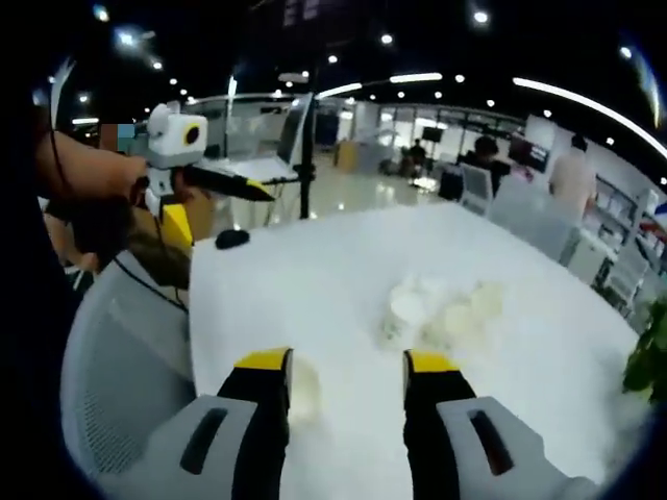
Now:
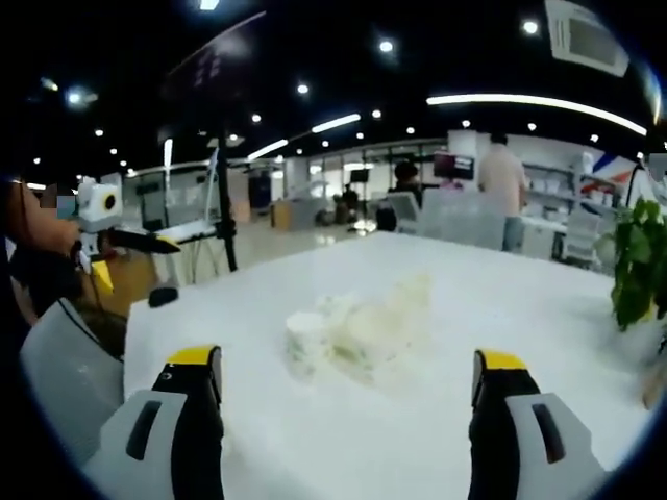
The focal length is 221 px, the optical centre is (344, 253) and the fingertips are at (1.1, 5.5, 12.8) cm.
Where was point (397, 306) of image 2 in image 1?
[481, 309]
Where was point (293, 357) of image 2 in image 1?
[387, 336]
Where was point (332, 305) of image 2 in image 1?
[422, 289]
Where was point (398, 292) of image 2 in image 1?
[480, 293]
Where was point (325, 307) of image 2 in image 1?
[416, 290]
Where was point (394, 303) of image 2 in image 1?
[478, 305]
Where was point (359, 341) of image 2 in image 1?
[451, 337]
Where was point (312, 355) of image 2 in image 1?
[404, 338]
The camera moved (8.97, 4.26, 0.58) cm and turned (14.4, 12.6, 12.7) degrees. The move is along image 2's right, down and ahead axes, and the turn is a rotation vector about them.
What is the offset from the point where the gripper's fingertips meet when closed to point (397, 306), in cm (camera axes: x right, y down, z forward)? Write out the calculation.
In image 1: (481, 309)
Lens distortion: too large to triangulate
Depth by eye ~ 28.8 cm
Right of the camera ~ 7.3 cm
Down from the camera ~ 7.3 cm
From the fingertips = (right, down, depth) - fingertips = (7.3, 7.3, 28.8) - (1.1, 5.5, 12.8) = (6.2, 1.8, 16.0) cm
Between the fingers? no
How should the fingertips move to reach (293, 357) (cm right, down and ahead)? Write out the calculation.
In image 1: (387, 336)
Lens distortion: too large to triangulate
Depth by eye ~ 24.8 cm
Right of the camera ~ -6.3 cm
Down from the camera ~ 13.0 cm
From the fingertips = (right, down, depth) - fingertips = (-6.3, 13.0, 24.8) - (1.1, 5.5, 12.8) = (-7.4, 7.5, 12.0) cm
Between the fingers? no
